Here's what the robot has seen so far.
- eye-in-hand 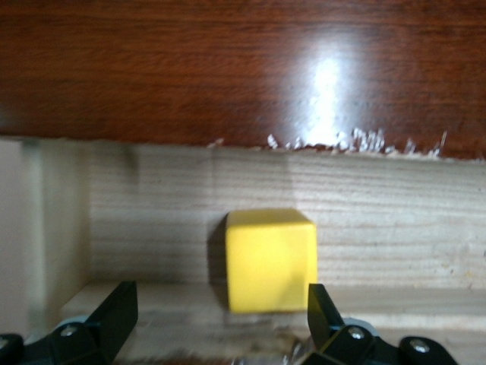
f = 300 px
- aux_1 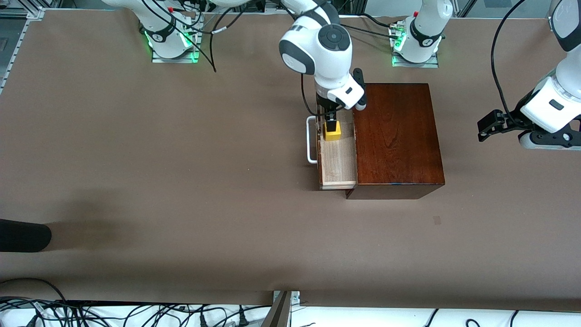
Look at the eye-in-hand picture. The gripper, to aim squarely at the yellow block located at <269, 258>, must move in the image up.
